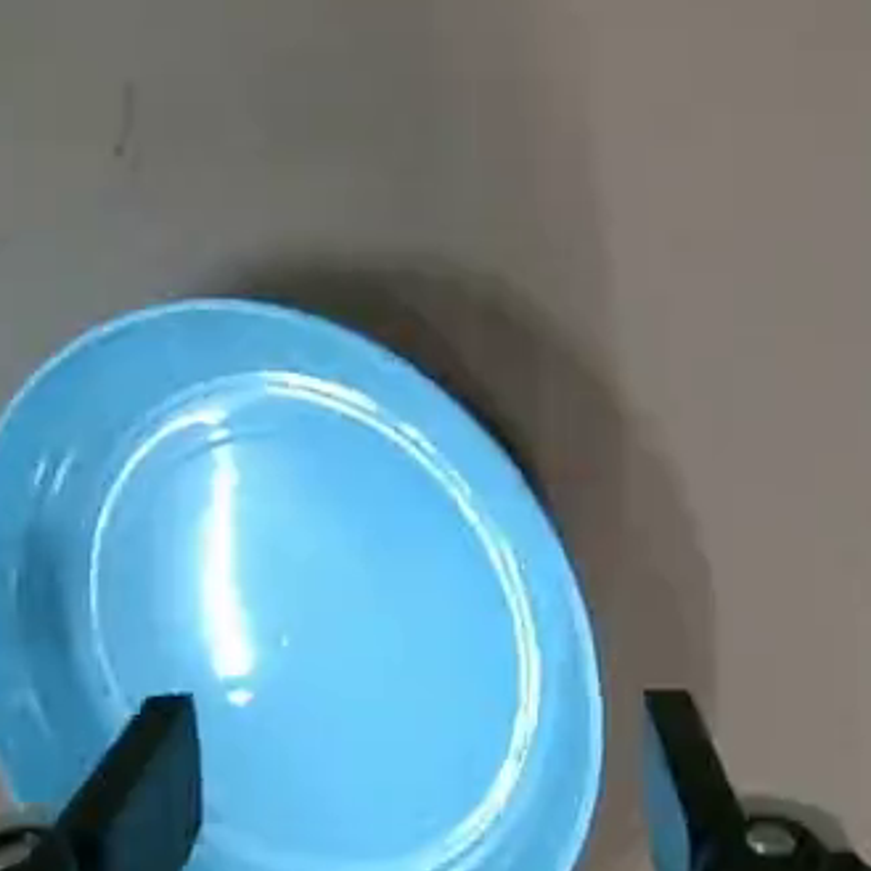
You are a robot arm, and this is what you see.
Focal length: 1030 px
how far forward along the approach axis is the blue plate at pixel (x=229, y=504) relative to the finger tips 0.136 m
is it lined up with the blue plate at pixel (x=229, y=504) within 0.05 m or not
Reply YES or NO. NO
